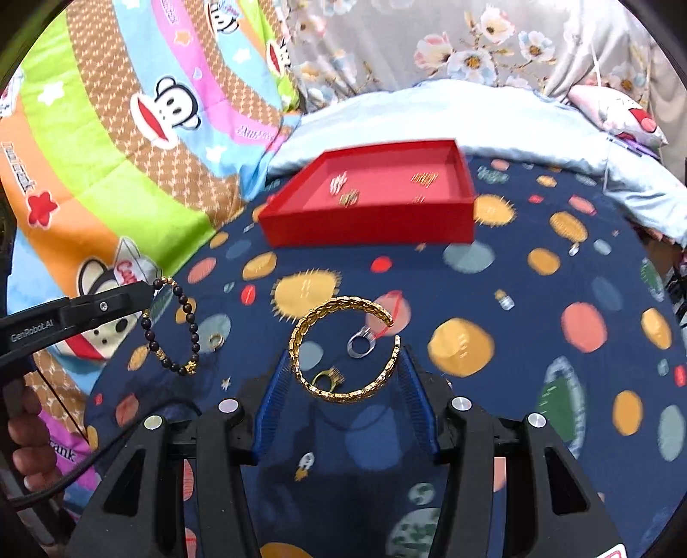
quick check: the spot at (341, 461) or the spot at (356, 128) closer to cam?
spot at (341, 461)
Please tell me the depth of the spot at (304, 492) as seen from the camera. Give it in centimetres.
12.9
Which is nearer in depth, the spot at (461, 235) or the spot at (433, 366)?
spot at (433, 366)
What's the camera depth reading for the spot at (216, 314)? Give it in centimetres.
26.5
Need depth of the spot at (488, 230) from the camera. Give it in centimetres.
25.6
